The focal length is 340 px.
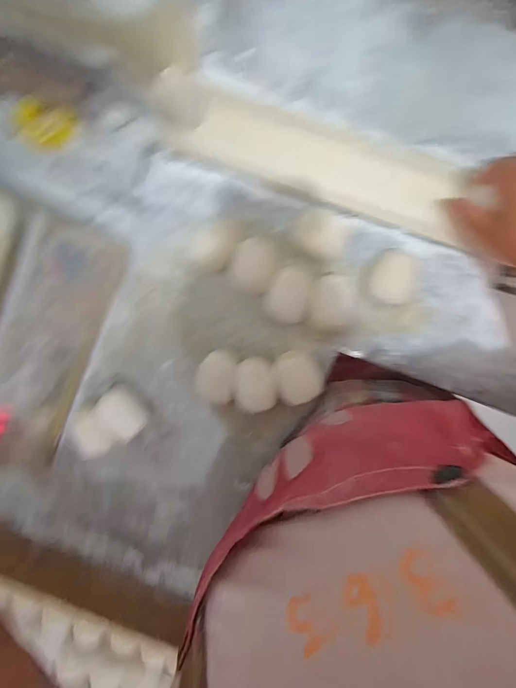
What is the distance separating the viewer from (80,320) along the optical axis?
43.5 centimetres

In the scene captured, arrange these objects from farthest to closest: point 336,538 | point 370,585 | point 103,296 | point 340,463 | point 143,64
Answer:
point 103,296, point 143,64, point 340,463, point 336,538, point 370,585

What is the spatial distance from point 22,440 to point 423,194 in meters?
0.585

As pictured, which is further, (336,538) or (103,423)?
(103,423)

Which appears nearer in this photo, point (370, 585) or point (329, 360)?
point (370, 585)

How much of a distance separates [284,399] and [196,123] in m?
0.349

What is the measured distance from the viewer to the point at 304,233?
402 millimetres

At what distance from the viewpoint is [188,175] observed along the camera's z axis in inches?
16.66

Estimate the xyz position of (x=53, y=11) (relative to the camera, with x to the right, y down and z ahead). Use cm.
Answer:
(-22.3, -36.2, 36.8)

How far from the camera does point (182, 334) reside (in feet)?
1.435

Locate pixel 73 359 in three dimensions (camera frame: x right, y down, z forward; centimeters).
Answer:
(-24.4, 2.1, 44.6)

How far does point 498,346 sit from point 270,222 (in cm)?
30.7

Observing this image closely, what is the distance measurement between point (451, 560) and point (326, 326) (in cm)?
27.3

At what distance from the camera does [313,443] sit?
33.6 cm

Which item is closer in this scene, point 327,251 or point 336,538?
point 336,538

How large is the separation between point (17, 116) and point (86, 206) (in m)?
0.125

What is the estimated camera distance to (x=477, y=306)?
396 mm

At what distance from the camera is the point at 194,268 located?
423 mm

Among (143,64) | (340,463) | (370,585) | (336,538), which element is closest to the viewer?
(370,585)

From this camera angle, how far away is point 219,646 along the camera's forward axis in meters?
0.239

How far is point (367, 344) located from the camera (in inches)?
16.46

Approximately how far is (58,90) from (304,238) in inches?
12.82

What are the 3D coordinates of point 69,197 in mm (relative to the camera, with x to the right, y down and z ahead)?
(-245, -190, 440)
